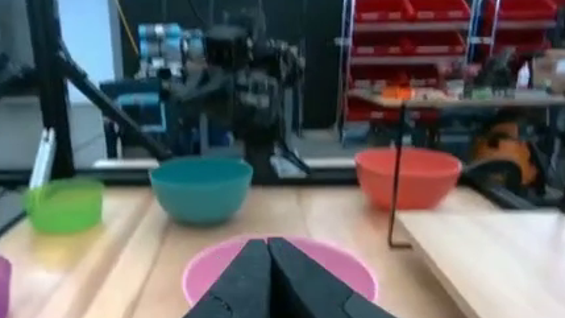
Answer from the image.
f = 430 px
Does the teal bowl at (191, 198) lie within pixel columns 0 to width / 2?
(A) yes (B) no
(A) yes
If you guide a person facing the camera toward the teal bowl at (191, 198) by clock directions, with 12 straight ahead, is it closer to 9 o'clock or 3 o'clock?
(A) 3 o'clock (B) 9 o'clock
(A) 3 o'clock
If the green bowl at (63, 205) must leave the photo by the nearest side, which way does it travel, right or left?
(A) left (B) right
(A) left
